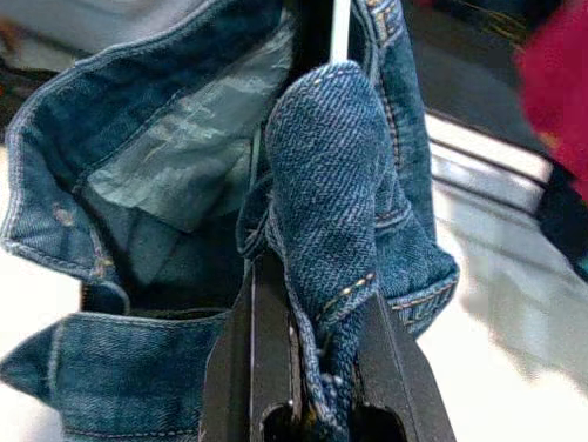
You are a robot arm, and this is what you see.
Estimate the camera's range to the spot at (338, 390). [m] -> about 0.069 meters
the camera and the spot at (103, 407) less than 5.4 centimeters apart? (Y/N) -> N
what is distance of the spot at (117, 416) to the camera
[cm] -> about 11.8 centimeters
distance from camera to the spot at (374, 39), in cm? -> about 10.4 centimeters
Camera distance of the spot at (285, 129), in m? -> about 0.076 meters
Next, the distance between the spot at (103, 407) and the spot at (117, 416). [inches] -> about 0.2 inches
